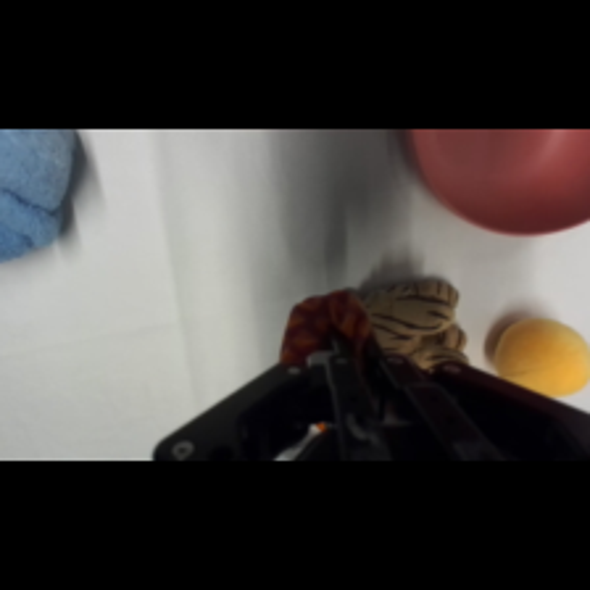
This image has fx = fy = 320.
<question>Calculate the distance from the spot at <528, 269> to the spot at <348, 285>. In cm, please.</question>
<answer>It comes to 15.9 cm.</answer>
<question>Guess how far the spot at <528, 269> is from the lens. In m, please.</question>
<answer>I'd say 0.284 m.</answer>
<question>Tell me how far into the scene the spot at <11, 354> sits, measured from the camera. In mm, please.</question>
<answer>Estimated at 336 mm.</answer>
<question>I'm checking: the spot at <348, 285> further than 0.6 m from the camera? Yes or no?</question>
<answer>No.</answer>
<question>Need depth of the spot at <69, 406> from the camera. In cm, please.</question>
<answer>The spot at <69, 406> sits about 34.9 cm away.</answer>
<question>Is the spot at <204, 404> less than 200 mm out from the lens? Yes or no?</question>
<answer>No.</answer>
